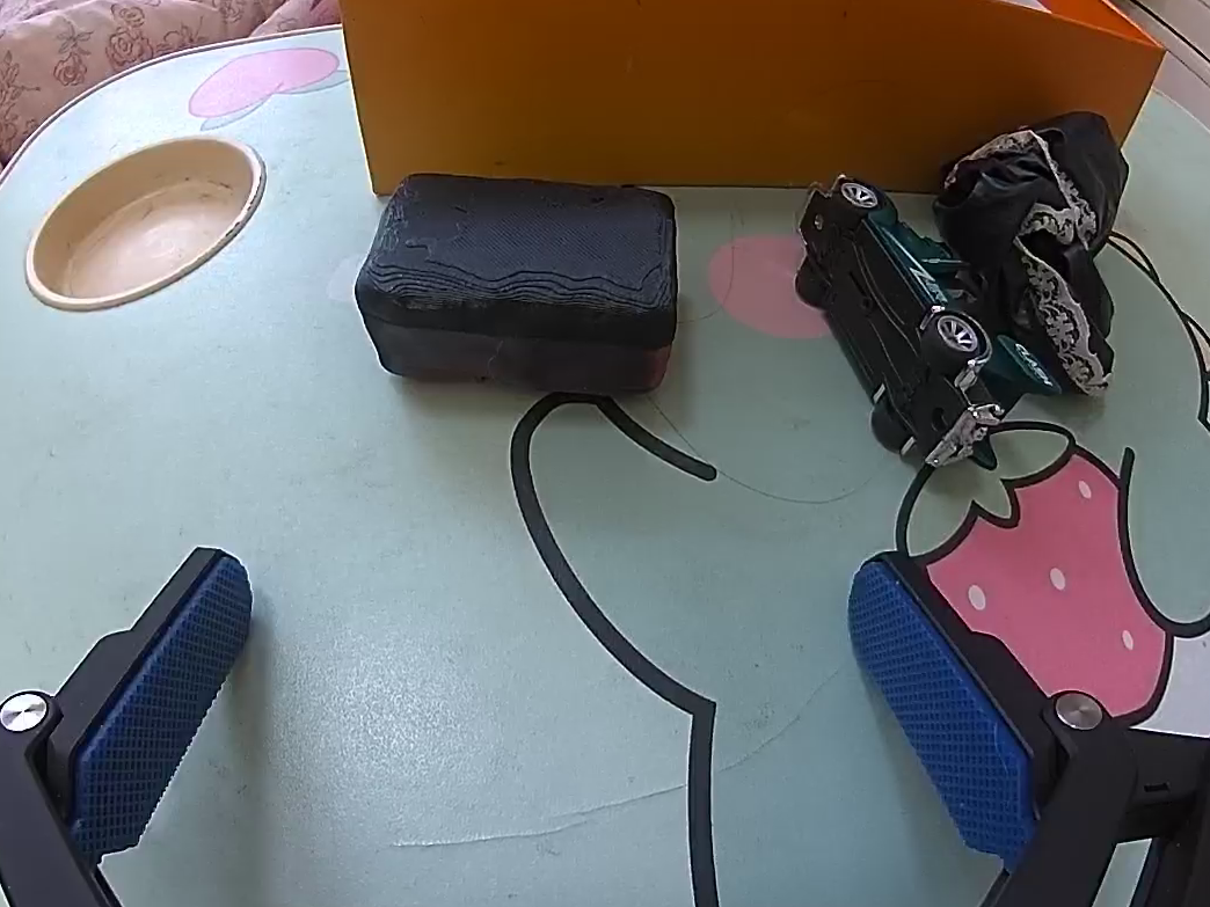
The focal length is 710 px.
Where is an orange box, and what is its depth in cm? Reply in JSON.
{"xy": [737, 66], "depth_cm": 15.6}
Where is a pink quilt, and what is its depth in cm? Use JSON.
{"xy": [7, 66], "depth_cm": 35.2}
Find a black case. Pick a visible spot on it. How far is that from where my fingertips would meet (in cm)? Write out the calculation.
Where the fingertips would meet: at (546, 539), depth: about 13.1 cm
Black case: at (523, 286), depth: about 12.0 cm
Ahead = object depth - fingertip depth = 12.0 - 13.1 = -1.1 cm
Right of the fingertips: about -0.4 cm
Down from the fingertips: about -4.6 cm
Total distance = sqrt(ahead^2 + right^2 + down^2) = sqrt((-1.1)^2 + (-0.4)^2 + (-4.6)^2) = 4.7 cm
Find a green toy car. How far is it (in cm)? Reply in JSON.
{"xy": [911, 315], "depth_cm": 12.3}
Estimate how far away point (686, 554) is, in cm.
11.8
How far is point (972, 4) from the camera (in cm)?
13.7
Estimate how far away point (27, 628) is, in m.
0.101
